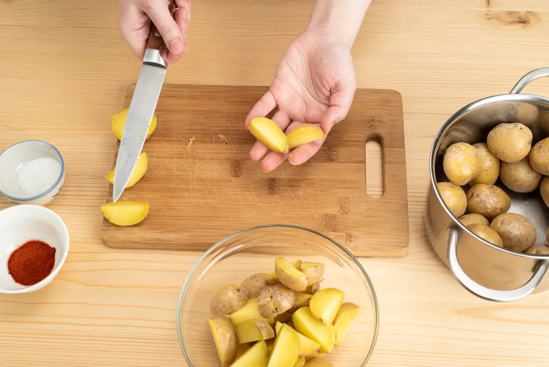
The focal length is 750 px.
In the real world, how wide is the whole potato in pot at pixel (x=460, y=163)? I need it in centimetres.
4.6 cm.
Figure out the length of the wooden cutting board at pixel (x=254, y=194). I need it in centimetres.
35.8 cm.
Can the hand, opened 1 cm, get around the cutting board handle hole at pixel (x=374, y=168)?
No.
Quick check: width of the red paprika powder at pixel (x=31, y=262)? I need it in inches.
2.3 in.
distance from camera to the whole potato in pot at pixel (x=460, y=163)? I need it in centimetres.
81.8 cm.
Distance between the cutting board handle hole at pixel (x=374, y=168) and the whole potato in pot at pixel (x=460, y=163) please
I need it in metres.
0.138 m.
